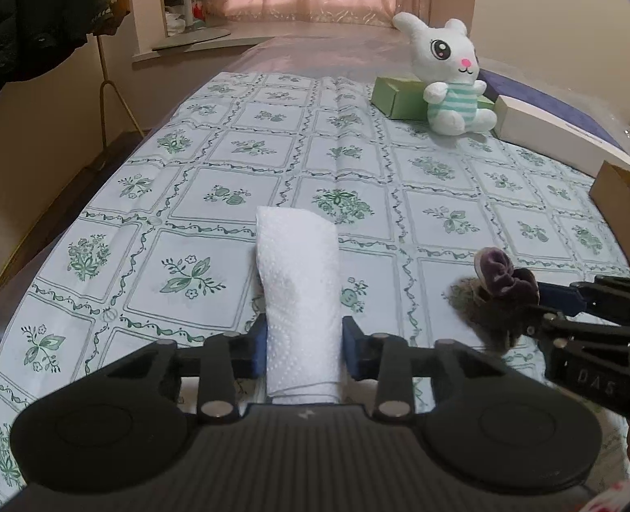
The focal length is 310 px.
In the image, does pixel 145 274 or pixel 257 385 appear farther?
pixel 145 274

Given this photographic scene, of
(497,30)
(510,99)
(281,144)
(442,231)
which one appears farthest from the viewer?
(497,30)

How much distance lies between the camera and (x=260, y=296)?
0.19 metres

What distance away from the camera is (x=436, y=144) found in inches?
13.39

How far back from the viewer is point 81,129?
905 mm

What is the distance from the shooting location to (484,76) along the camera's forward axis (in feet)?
1.47

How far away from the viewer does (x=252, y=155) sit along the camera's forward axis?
11.49 inches

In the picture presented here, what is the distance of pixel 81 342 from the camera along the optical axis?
0.15 meters

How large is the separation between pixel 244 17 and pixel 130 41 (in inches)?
32.30

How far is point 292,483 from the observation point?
0.131ft

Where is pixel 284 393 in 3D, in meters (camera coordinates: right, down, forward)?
(-0.013, 0.058, 0.117)

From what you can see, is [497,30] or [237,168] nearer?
[237,168]

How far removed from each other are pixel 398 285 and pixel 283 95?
0.36 m

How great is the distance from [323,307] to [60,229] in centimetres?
128.0

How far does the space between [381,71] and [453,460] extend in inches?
26.26

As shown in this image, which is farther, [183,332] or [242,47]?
[242,47]

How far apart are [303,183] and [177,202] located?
0.367 ft

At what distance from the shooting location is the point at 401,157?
1.017 feet

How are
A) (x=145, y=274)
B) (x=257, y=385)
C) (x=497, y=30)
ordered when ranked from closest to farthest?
(x=257, y=385) < (x=145, y=274) < (x=497, y=30)

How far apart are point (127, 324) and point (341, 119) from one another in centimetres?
33.4

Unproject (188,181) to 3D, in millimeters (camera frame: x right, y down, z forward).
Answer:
(-117, -68, 258)

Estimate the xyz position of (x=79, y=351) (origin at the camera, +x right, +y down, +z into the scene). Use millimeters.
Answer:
(-152, 64, 145)

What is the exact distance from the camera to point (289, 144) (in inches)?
12.32
